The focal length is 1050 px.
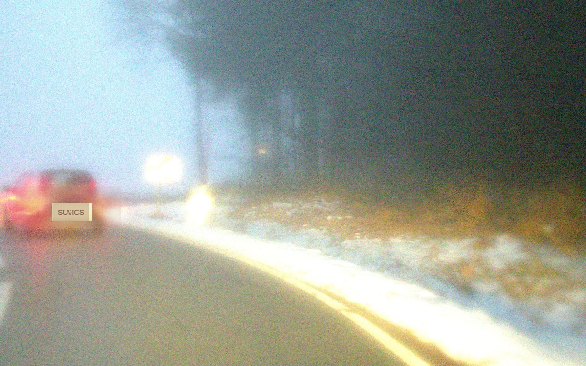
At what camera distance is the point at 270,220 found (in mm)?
26965

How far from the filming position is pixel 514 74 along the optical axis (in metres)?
19.0

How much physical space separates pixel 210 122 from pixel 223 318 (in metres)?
15.4

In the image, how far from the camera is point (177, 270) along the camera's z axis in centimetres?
1449

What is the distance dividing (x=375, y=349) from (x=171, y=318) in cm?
256

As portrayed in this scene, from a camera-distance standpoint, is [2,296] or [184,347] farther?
[2,296]

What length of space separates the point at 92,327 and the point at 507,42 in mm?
11998

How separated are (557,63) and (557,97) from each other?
8.37ft

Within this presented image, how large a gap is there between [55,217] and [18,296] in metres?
8.39

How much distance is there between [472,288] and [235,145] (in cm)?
1208

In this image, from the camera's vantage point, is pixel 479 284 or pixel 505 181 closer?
pixel 479 284

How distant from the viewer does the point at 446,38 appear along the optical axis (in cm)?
2120

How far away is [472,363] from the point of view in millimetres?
7513

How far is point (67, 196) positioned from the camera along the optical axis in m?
20.5

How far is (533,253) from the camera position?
15993mm

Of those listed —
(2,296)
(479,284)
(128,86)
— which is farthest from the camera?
(128,86)

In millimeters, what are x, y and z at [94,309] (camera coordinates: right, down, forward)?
(-2042, 1341, 10868)

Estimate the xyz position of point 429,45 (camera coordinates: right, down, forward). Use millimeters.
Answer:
(2879, -2765, 21710)

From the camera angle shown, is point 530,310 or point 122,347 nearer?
point 122,347

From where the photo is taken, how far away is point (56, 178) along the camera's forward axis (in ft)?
67.6

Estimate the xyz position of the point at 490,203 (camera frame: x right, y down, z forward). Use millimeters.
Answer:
(3780, 451, 19843)

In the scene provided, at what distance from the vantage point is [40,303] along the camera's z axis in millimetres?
11593

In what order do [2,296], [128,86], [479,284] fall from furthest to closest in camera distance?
[128,86] → [479,284] → [2,296]
